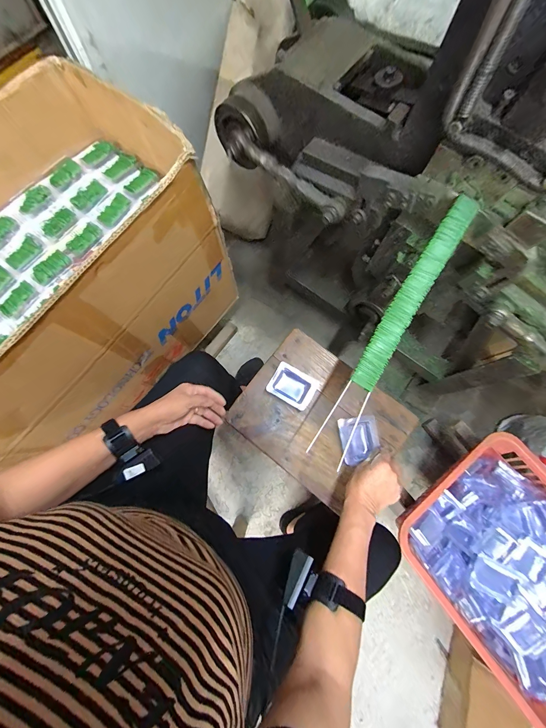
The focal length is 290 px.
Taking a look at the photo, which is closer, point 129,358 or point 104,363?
point 104,363

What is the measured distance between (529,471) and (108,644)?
35.57 inches

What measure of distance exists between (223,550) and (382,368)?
1.461 feet

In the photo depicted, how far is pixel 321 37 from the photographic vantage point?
541 mm

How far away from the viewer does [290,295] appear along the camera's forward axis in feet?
3.663

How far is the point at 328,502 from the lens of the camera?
55.1 centimetres

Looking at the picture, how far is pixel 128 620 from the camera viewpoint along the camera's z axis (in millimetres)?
219

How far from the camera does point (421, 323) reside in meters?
1.218

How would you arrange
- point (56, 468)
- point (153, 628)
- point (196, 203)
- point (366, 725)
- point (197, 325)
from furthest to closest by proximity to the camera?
1. point (366, 725)
2. point (197, 325)
3. point (196, 203)
4. point (56, 468)
5. point (153, 628)

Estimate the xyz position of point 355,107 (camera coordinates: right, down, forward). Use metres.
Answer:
(0.143, -0.445, 0.504)

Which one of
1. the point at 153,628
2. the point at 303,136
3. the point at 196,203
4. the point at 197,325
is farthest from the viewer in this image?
the point at 197,325

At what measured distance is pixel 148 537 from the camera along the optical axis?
0.975ft

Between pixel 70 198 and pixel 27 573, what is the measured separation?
0.589m

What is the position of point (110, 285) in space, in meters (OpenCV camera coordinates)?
(-0.240, -0.115, 0.428)

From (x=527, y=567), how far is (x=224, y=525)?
664 mm

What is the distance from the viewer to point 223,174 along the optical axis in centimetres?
89.1

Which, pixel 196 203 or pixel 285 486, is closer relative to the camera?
pixel 196 203

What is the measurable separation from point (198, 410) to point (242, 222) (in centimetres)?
77.0

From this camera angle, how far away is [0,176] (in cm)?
49.6

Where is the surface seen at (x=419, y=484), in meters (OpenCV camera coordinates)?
(0.517, 0.423, 1.026)

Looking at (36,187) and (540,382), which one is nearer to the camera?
(36,187)

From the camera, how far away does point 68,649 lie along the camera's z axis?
0.618 feet

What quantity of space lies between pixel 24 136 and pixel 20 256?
0.196 m
